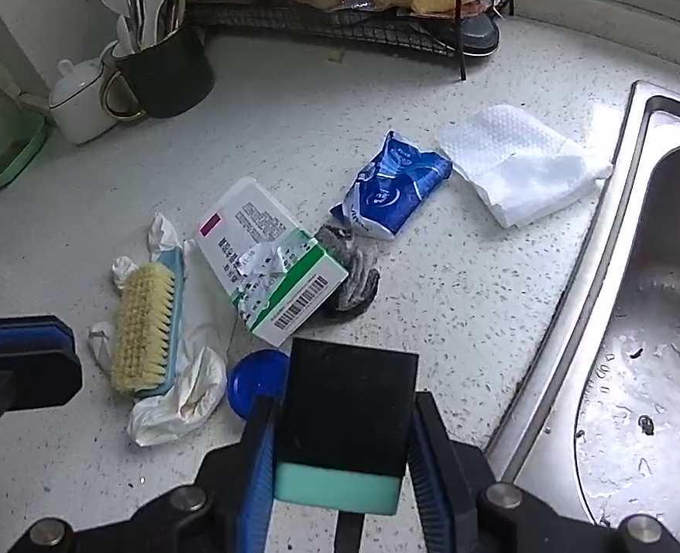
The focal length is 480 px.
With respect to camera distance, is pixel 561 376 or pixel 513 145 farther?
pixel 513 145

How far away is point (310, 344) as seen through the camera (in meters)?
0.109

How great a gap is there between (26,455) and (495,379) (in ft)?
1.104

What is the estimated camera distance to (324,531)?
223mm

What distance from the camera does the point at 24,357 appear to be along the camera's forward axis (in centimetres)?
9.9

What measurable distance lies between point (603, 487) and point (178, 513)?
1.388 feet

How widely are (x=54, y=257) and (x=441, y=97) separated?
0.382 metres

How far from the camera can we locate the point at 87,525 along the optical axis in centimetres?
24.7

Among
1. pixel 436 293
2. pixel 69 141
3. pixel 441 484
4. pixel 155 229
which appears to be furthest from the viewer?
pixel 69 141

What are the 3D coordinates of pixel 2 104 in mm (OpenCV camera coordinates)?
(-414, -212, 441)

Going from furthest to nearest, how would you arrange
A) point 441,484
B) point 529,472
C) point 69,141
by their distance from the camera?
point 69,141, point 529,472, point 441,484

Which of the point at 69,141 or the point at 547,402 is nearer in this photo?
the point at 547,402

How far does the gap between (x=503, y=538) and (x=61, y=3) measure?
0.619m

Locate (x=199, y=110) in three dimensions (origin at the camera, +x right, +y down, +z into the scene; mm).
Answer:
(-145, -171, 449)

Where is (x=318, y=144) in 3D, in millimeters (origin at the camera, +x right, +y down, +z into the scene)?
(-18, -109, 378)

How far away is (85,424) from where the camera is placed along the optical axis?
28.7 centimetres

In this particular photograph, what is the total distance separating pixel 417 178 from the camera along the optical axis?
30.7cm

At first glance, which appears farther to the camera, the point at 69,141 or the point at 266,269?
the point at 69,141

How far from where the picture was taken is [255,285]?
0.259 metres

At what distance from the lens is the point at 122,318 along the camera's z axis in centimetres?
29.4

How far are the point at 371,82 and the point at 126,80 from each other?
24.7 centimetres

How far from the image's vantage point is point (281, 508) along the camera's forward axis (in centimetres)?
23.3

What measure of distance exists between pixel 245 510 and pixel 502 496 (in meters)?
0.047
